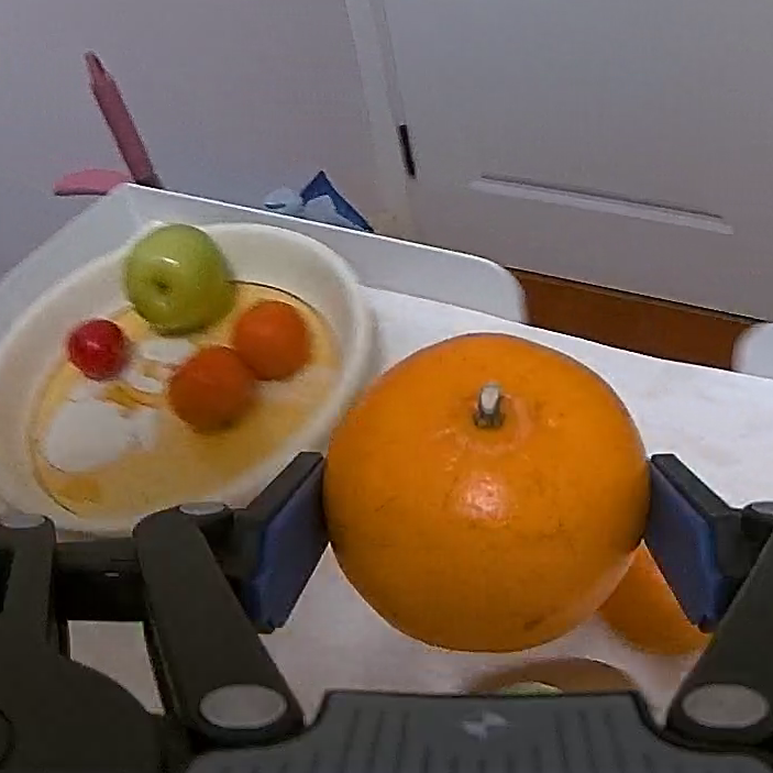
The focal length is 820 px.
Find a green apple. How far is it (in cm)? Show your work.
Location: (173, 276)
Edges: (152, 229), (200, 327)
Apparent size = √((200 − 152)² + (327 − 229)²) = 109 px
Real size ≈ 5.5 cm
Distance from the camera = focal length × real size ÷ apparent size = 820 × 5.5 ÷ 109 = 41.4 cm
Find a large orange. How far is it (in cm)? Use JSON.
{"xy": [484, 479], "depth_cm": 11.4}
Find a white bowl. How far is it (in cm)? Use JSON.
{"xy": [289, 261], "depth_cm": 41.2}
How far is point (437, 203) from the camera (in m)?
1.611
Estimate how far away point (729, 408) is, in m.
0.335
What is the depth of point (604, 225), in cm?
145.8
